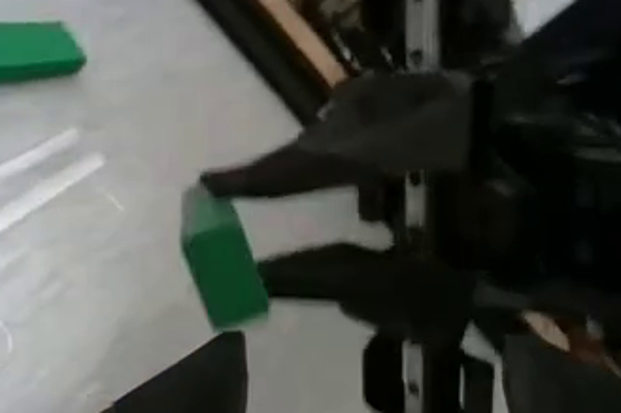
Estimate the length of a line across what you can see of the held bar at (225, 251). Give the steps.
Real size ≈ 1.6 cm
Edge pixels: (186, 266), (248, 243)
Size in pixels = √((248 − 186)² + (266 − 243)²) = 66 px
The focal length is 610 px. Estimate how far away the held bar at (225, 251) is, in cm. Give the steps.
Distance from the camera = focal length × real size / size in pixels = 610 × 1.6 / 66 = 14.8 cm
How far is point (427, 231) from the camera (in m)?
0.21
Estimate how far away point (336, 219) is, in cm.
52.9
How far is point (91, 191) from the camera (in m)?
0.35
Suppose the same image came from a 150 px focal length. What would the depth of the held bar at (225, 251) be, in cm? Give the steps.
Distance from the camera = focal length × real size / size in pixels = 150 × 1.6 / 66 = 3.6 cm
